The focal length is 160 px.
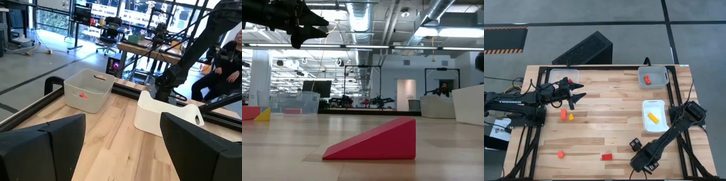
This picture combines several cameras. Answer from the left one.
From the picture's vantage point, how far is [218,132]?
62.4cm

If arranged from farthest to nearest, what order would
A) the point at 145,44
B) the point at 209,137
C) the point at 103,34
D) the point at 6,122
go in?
the point at 103,34 > the point at 145,44 > the point at 6,122 > the point at 209,137

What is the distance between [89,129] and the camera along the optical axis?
0.48 meters

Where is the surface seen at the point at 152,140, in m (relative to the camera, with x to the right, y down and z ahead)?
(0.095, 0.151, 0.497)

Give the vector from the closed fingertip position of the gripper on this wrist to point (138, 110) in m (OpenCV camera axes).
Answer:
(0.052, 0.043, 0.396)

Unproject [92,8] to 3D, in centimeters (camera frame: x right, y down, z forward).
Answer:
(-74.6, -209.8, 410.9)

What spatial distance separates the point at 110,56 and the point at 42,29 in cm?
343.7

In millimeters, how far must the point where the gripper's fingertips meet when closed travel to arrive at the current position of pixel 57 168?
56

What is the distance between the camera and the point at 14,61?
3.00 meters

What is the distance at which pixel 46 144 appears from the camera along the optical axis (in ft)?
0.18

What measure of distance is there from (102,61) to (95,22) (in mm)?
993

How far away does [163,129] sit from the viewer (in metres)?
0.10

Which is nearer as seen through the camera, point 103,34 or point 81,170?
point 81,170

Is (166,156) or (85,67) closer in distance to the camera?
(166,156)

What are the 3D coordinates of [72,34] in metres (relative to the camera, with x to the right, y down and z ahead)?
(-1.493, -1.700, 4.882)

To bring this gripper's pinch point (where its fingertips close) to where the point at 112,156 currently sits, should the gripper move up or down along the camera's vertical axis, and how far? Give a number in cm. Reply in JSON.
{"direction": "down", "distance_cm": 14.6}

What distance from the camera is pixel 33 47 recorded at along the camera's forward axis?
12.727ft

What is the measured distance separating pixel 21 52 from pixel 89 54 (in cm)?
166.7

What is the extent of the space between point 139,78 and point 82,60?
5.216 feet

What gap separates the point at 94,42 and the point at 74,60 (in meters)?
1.27

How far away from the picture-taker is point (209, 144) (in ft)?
0.22

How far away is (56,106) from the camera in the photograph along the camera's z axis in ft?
1.77

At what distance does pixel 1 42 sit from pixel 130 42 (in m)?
2.63

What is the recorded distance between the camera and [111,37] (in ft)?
13.41

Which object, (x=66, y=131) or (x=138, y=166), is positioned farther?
(x=138, y=166)

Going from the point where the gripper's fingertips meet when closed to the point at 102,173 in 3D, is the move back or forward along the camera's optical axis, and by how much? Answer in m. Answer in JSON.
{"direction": "forward", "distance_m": 0.247}

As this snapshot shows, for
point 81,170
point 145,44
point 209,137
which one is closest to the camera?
point 209,137
